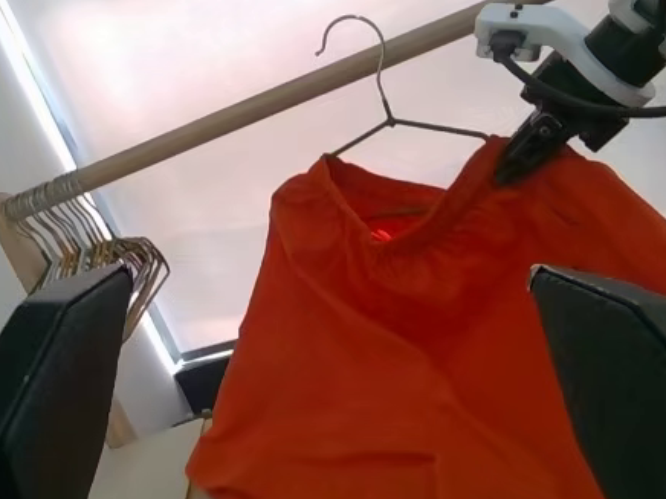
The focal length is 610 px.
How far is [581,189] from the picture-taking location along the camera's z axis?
1.394ft

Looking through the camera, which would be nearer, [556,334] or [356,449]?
[556,334]

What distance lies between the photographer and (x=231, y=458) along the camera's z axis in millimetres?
497

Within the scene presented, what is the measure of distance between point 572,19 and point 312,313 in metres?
0.274

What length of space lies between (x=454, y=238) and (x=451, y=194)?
0.037 meters

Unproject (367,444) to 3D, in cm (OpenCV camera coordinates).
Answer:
(2.5, 14.6, 45.1)

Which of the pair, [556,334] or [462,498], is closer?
[556,334]

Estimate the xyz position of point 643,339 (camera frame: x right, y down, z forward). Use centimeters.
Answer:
(4.0, 1.2, 8.1)

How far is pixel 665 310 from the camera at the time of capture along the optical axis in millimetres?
83

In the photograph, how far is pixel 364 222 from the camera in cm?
48.4

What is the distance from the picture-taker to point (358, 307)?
479 millimetres

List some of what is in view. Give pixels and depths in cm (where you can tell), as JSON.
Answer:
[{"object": "wooden rail", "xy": [281, 96], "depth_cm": 66.6}, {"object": "wire hanger", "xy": [393, 121]}]

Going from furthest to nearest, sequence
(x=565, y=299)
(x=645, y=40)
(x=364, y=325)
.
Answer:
1. (x=364, y=325)
2. (x=645, y=40)
3. (x=565, y=299)

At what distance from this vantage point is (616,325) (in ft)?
0.284

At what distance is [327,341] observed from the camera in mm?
485

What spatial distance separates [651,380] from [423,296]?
38.6 cm

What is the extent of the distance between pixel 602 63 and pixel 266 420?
0.353m

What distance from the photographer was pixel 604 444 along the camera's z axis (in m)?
0.089
